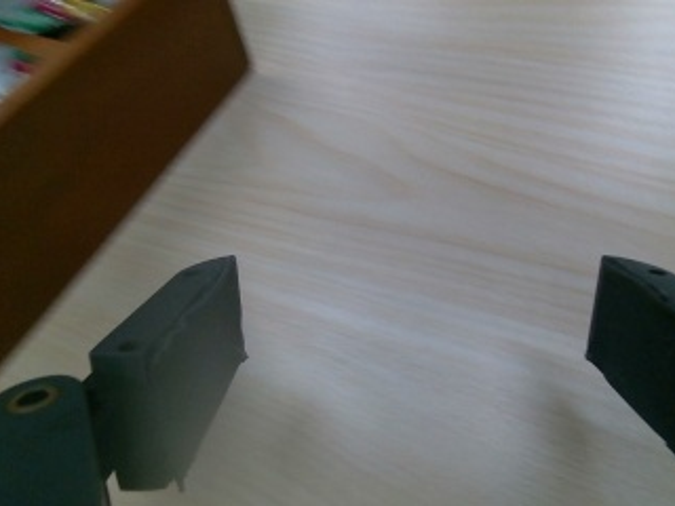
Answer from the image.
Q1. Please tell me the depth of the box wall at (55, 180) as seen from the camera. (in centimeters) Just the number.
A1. 13.7

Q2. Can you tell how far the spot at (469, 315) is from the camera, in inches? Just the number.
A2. 5.0

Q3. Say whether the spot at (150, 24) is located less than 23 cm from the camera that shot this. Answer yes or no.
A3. yes

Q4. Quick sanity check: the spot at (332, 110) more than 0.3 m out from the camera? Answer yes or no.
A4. no

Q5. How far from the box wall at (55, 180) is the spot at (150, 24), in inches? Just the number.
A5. 2.2

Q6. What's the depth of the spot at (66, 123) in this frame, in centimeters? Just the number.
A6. 13.4

